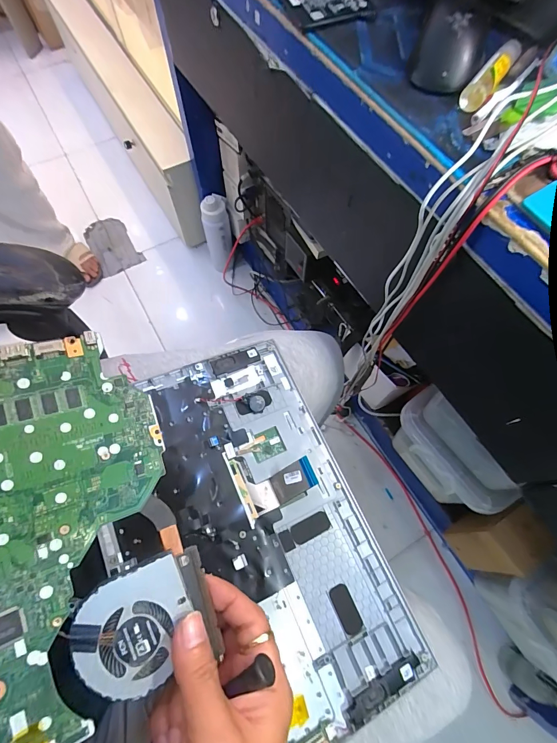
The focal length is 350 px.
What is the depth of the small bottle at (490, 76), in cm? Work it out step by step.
Edge pixels: (520, 43), (462, 111)
Physical span ≈ 8.3 cm
Apparent span = √((520 − 462)² + (111 − 43)²) = 89 px
Depth = focal length × physical span ÷ apparent span = 350 × 8.3 ÷ 89 = 32.6 cm
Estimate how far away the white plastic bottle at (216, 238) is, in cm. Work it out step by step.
Edge pixels: (208, 195), (223, 271)
Physical span ≈ 24.3 cm
Apparent span = √((223 − 208)² + (271 − 195)²) = 77 px
Depth = focal length × physical span ÷ apparent span = 350 × 24.3 ÷ 77 = 110.5 cm
